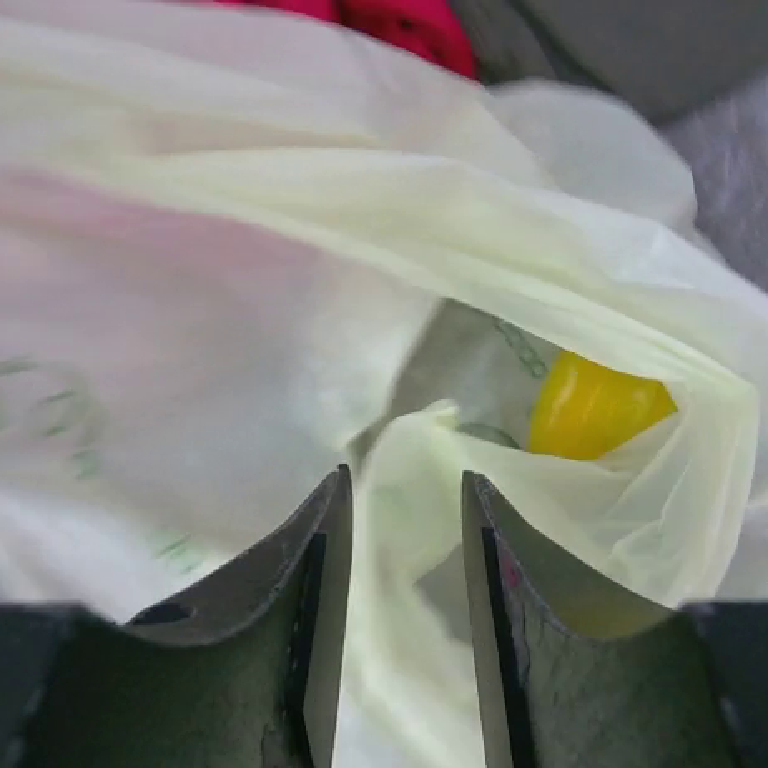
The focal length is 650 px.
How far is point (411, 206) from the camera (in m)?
0.173
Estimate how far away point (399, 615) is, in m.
0.201
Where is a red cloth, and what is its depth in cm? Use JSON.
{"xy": [424, 29], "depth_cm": 28.1}
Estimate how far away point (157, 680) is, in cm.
4.5
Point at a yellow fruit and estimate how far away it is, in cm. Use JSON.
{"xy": [590, 408], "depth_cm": 26.3}
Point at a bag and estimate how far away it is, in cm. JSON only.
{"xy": [527, 206], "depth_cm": 17.1}
